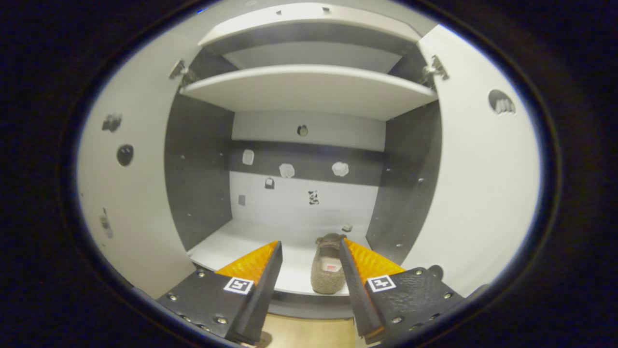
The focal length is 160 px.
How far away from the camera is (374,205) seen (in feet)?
1.510

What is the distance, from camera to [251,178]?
48.1 centimetres

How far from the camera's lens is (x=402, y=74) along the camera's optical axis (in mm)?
249

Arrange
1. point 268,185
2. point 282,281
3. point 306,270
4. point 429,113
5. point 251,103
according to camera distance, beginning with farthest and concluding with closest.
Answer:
1. point 268,185
2. point 251,103
3. point 306,270
4. point 282,281
5. point 429,113

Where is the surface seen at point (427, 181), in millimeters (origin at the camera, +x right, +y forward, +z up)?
(197, 207, -9)

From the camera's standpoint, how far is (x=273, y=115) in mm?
448

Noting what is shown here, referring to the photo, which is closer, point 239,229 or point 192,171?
point 192,171

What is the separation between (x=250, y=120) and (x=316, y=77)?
33.3cm

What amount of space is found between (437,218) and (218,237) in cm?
53.9

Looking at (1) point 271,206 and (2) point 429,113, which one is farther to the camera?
(1) point 271,206

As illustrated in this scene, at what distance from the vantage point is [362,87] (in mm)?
213

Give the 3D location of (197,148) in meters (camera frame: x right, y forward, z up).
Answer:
(-0.289, 0.314, 0.084)

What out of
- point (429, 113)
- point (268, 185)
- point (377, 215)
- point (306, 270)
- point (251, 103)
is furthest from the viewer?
point (268, 185)

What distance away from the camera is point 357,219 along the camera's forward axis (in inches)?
18.64

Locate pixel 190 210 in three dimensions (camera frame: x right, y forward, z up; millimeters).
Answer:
(-305, 300, -97)

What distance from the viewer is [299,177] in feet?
1.541

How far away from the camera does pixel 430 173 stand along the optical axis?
0.200 m

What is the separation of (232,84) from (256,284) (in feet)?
1.098

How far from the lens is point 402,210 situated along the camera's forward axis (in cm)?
27.8

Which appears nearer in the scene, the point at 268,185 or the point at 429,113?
the point at 429,113

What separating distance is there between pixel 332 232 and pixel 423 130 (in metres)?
0.431

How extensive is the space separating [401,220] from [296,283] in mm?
270

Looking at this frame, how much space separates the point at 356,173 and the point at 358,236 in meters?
0.248
